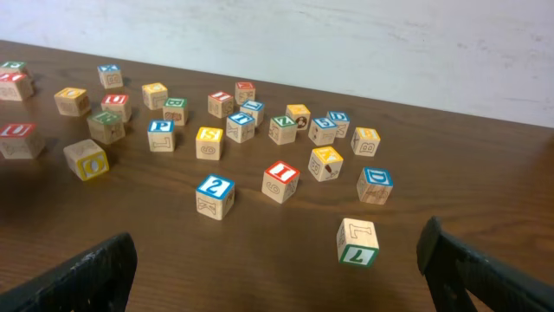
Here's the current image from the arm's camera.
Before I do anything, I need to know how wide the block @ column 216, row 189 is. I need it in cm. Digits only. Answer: 3.9
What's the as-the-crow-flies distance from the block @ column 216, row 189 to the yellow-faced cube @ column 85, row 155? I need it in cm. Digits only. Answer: 14.7
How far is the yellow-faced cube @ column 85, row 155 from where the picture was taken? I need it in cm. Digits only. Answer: 29.4
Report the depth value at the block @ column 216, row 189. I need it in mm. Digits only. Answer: 279
